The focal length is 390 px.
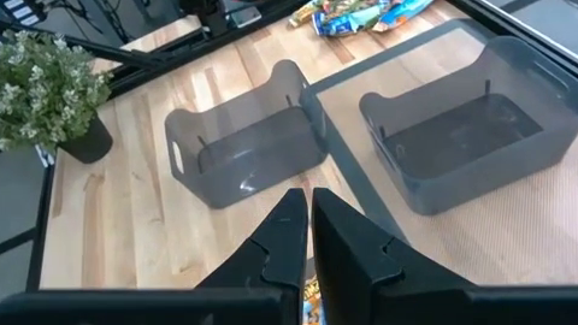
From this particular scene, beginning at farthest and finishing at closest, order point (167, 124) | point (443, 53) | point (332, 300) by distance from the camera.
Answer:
point (443, 53)
point (167, 124)
point (332, 300)

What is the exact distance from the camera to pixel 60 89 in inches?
20.62

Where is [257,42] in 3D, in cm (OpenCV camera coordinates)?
(-6.0, -22.4, 72.3)

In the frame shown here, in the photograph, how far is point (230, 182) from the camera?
1.585 ft

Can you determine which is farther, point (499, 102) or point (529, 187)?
point (499, 102)

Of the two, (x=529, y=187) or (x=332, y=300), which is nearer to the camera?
(x=332, y=300)

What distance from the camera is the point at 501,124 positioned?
46.7 cm

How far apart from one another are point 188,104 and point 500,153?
482 millimetres

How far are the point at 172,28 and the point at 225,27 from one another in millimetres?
168

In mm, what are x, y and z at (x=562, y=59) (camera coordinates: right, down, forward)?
(339, -128, 486)

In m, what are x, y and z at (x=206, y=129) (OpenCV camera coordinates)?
(-0.121, -0.049, 0.570)

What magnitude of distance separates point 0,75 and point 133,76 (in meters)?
0.26

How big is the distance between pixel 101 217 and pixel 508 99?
565 millimetres

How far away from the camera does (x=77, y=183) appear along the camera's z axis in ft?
2.05

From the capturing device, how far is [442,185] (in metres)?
0.39

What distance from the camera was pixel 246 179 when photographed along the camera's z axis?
1.602 ft

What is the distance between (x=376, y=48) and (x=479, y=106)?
19.4 cm

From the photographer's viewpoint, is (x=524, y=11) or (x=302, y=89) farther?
(x=524, y=11)

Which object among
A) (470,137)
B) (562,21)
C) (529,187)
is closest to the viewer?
(529,187)

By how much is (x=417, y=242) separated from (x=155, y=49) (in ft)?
2.04

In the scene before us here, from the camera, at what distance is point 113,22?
5.478 ft

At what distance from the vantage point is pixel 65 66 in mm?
532

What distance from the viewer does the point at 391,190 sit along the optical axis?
460mm
